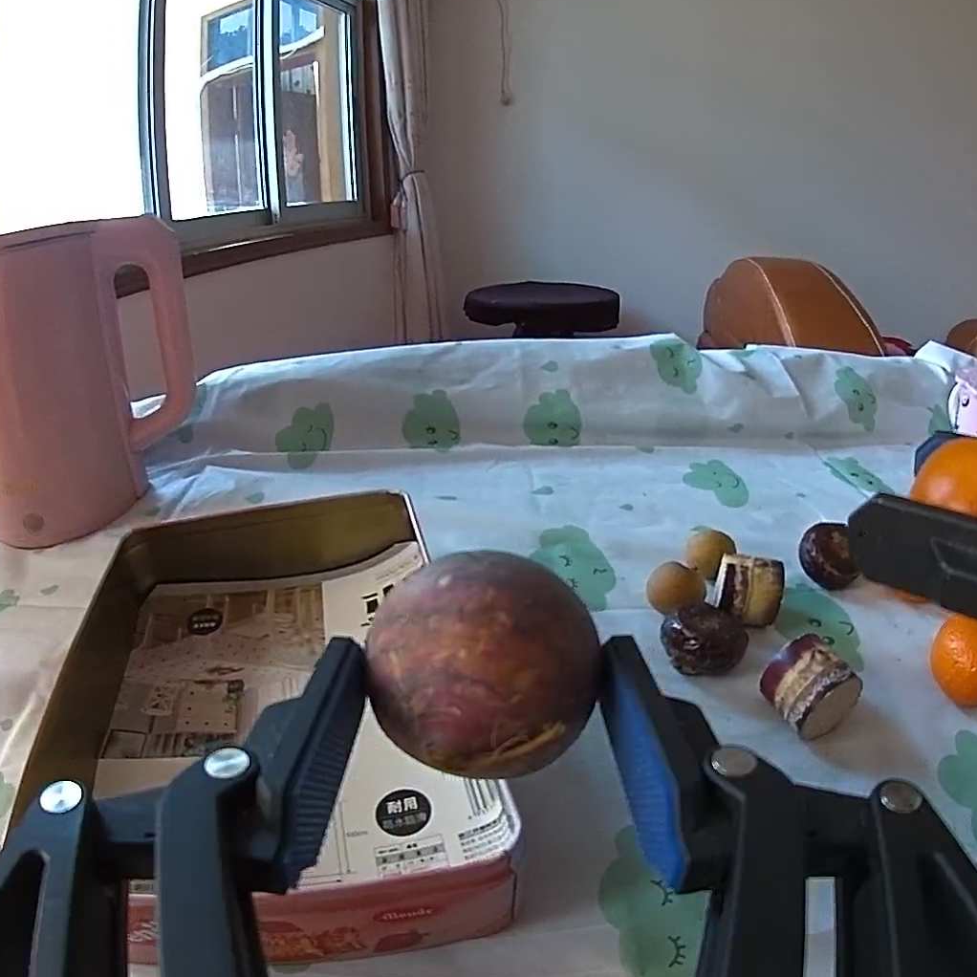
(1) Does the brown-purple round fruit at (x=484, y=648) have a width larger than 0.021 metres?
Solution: yes
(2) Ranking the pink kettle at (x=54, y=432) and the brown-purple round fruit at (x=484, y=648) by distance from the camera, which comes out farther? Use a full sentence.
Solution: Measured from the camera, the farther of the pink kettle at (x=54, y=432) and the brown-purple round fruit at (x=484, y=648) is the pink kettle.
